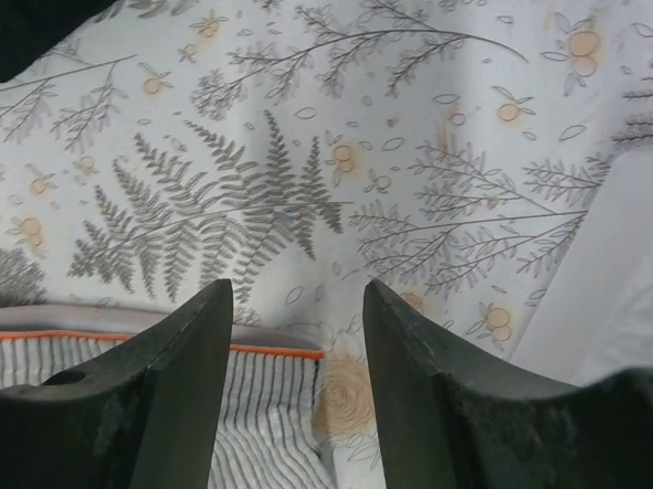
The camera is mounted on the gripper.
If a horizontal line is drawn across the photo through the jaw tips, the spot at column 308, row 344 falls below it.
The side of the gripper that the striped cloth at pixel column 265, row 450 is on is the left.
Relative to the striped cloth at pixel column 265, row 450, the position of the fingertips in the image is higher.
